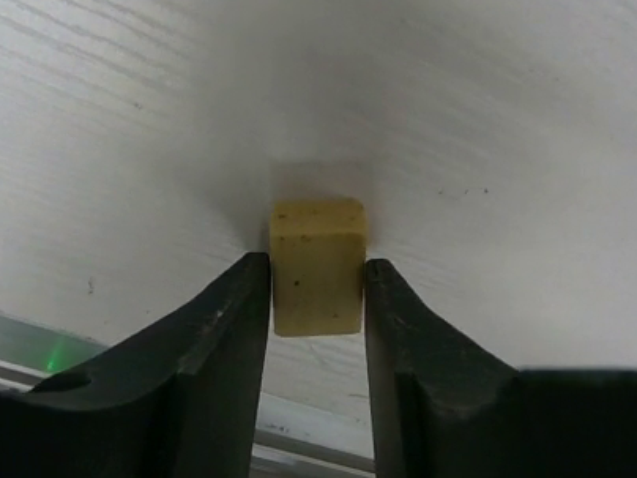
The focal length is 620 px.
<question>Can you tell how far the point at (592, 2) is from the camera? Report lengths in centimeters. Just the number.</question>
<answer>11.8</answer>
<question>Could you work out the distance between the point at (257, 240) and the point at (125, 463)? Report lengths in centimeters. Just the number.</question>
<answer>9.7</answer>
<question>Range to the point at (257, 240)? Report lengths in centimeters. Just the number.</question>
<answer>15.0</answer>
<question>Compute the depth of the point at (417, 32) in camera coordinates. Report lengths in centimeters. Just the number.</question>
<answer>12.0</answer>
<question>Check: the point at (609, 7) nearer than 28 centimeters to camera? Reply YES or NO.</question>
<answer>YES.</answer>
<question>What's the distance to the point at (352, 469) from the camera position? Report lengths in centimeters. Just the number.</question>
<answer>24.1</answer>
